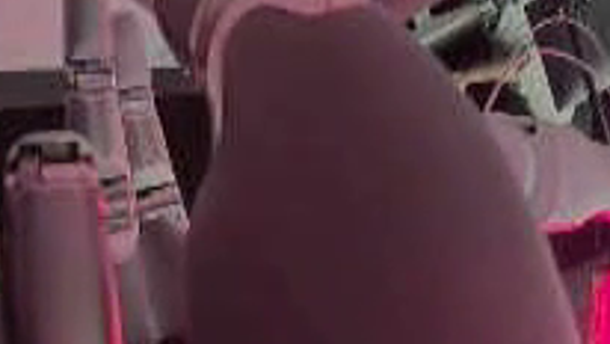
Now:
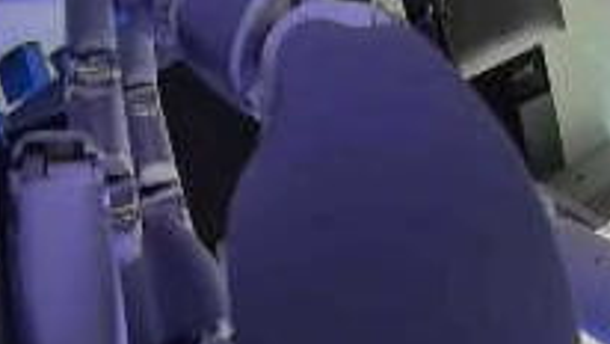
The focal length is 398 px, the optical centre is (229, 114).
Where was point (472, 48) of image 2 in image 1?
[598, 64]
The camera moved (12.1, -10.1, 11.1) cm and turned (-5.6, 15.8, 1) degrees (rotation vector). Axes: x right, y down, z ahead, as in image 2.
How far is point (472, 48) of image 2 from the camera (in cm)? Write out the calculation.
In image 1: (598, 64)
Lens distortion: too large to triangulate
Depth by eye ≈ 134.0 cm
